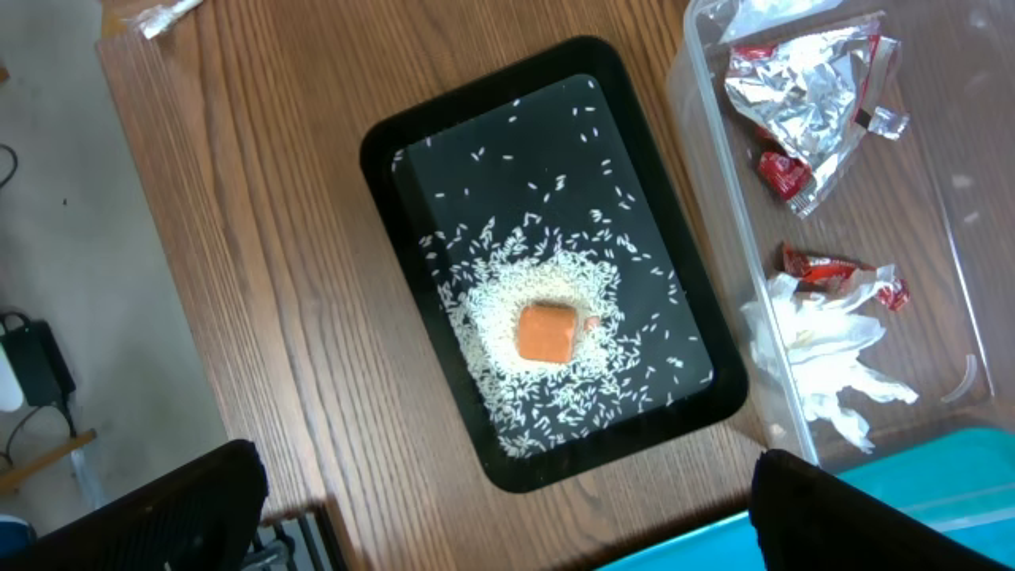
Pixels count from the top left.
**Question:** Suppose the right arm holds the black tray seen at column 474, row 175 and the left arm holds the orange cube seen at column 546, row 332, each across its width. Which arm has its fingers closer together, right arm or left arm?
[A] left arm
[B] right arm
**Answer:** [A] left arm

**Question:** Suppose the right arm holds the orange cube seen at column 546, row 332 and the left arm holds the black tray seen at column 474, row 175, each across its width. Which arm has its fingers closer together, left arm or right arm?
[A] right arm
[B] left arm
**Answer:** [A] right arm

